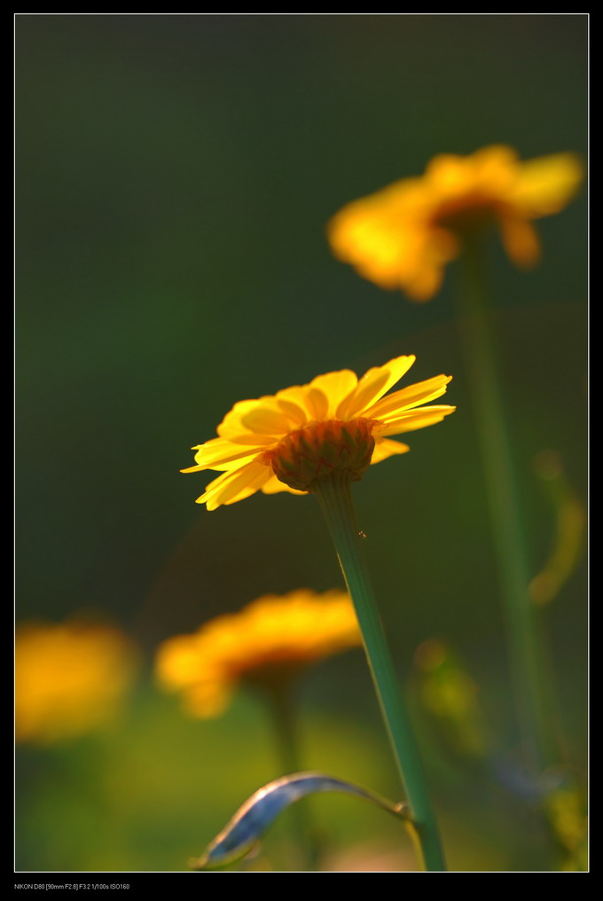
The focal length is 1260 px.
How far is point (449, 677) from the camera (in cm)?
24.0
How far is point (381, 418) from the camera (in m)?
0.193
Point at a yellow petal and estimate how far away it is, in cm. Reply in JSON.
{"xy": [408, 397], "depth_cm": 18.8}
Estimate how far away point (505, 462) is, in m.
0.279
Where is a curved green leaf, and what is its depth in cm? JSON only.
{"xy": [271, 808], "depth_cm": 16.8}
